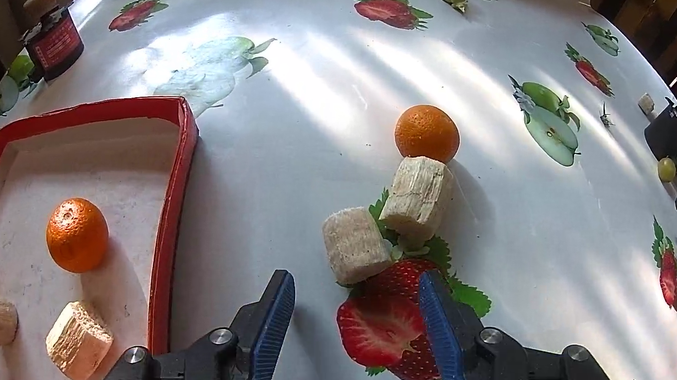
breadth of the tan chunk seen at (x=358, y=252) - 2.3 cm
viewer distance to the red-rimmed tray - 14.4 cm
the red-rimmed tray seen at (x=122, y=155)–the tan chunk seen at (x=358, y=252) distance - 15.0 cm
